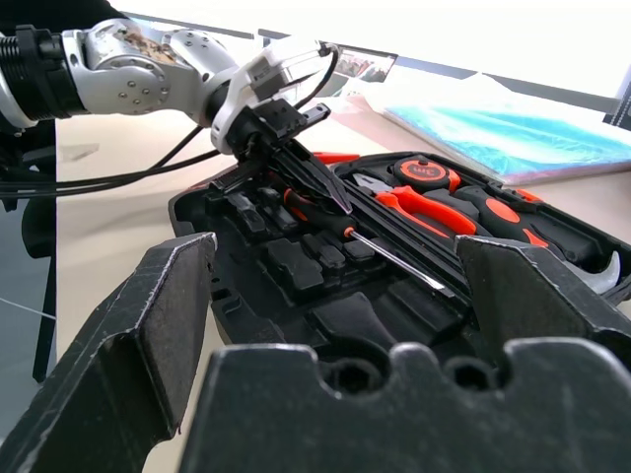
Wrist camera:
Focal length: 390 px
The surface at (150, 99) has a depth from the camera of 29.3 centimetres.
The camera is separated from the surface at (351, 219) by 29.6 centimetres.
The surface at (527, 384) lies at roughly 4.7 centimetres from the camera.
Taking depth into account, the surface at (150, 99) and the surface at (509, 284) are 29.2 centimetres apart.
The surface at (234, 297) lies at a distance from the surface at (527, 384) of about 18.3 centimetres.
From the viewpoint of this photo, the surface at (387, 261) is 26.9 centimetres away.
